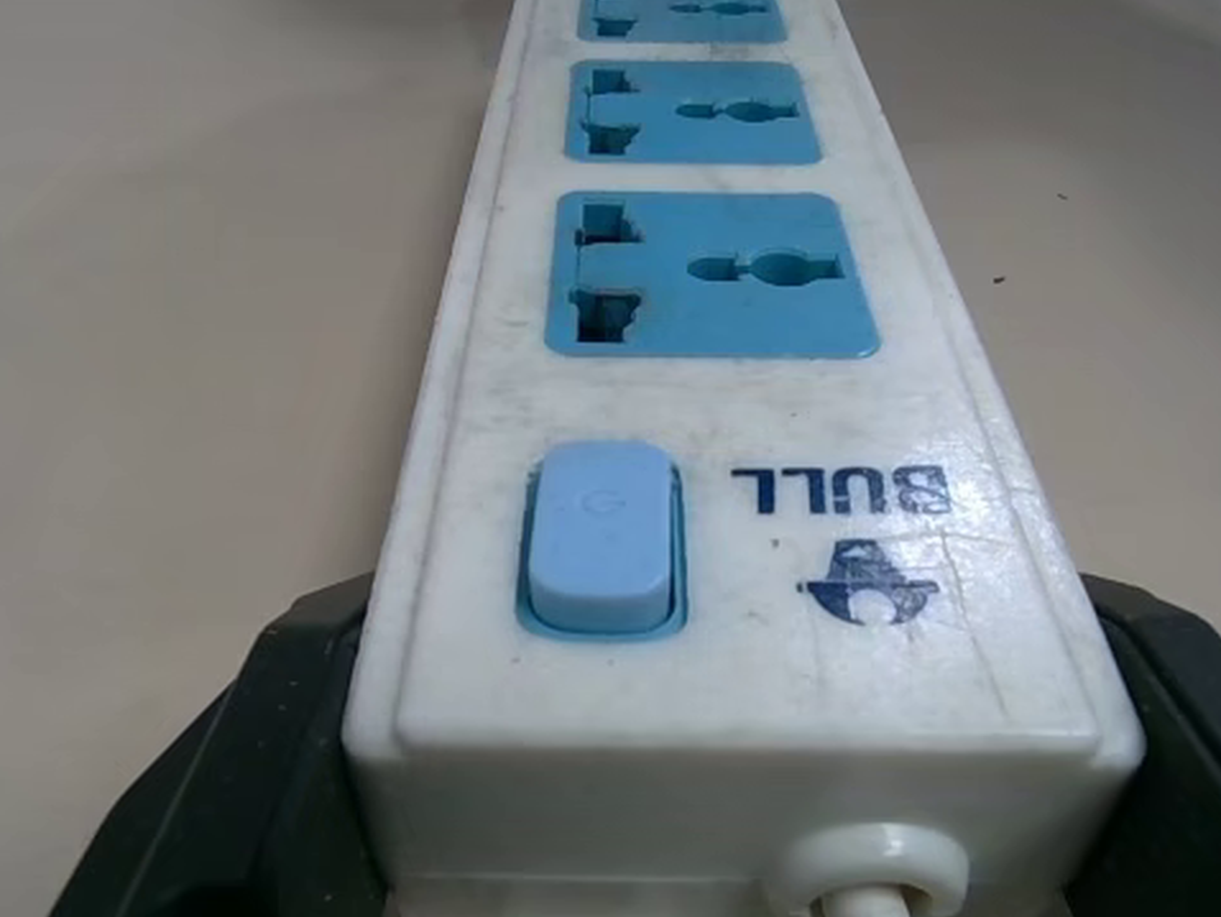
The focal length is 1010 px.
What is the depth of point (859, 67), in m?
0.147
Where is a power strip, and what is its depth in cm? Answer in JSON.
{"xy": [734, 644], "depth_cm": 7.3}
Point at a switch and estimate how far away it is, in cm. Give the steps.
Pixel: (601, 509)
Endpoints: (530, 538), (673, 538)
Span in the image = 673 - 530 = 143 px
Actual span ≈ 1.1 cm
Depth = focal length * actual span / span in the image = 1010 * 1.1 / 143 = 7.8 cm
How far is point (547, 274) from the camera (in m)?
0.106
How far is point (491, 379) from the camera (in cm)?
9.5
